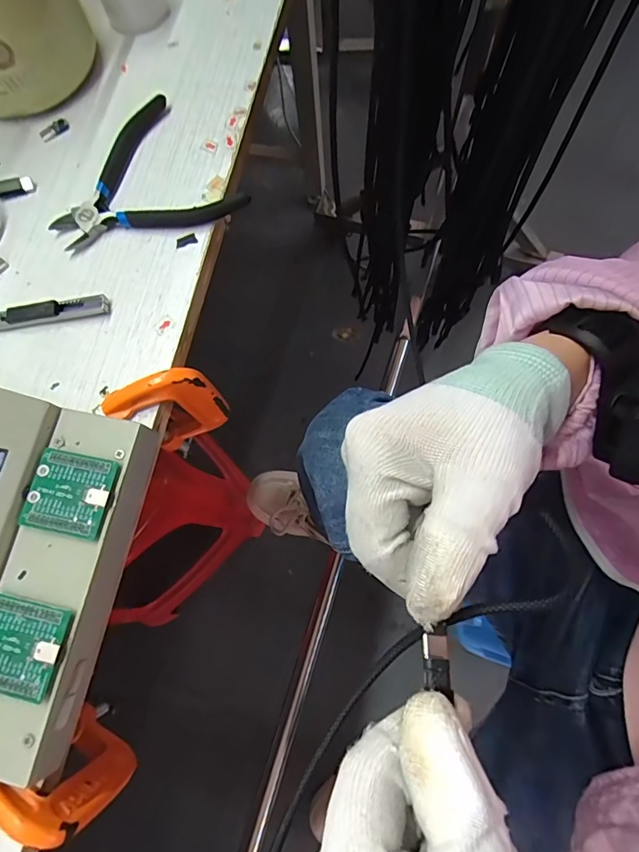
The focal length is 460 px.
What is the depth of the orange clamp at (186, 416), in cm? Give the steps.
Edges: (110, 417), (198, 371)
Physical span across the view ~ 6.3 cm
Apparent span = sqrt((198 - 110)**2 + (417 - 371)**2) = 99 px
Depth = focal length * physical span / apparent span = 460 * 6.3 / 99 = 29.3 cm
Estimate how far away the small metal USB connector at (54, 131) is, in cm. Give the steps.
Edges: (41, 138), (67, 121)
Physical span across the view ~ 2.2 cm
Apparent span = sqrt((67 - 41)**2 + (138 - 121)**2) = 31 px
Depth = focal length * physical span / apparent span = 460 * 2.2 / 31 = 32.6 cm
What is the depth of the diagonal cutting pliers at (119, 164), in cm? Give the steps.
Edges: (49, 229), (249, 197)
Physical span across the view ~ 13.7 cm
Apparent span = sqrt((249 - 49)**2 + (229 - 197)**2) = 203 px
Depth = focal length * physical span / apparent span = 460 * 13.7 / 203 = 31.0 cm
